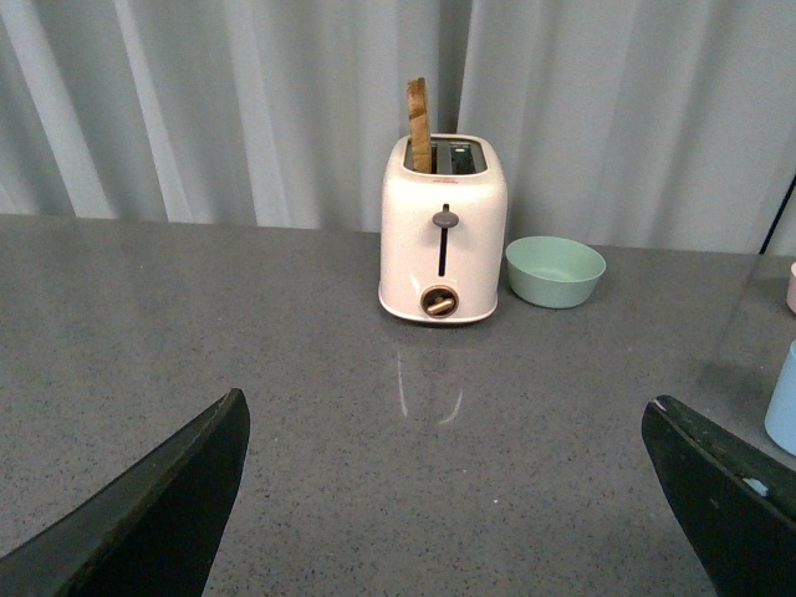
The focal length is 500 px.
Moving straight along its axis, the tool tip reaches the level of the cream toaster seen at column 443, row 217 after 36.3 centimeters.
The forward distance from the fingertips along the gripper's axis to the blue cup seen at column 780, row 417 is 23.3 centimeters.
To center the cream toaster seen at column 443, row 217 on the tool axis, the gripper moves 3.4 centimeters right and 9.0 centimeters down.
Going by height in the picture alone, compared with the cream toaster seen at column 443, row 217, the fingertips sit lower.
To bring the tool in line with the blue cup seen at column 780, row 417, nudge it right.
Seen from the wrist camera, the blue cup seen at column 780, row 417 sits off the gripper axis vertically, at 21.9 centimeters down.
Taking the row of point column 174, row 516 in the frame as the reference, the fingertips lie above it.
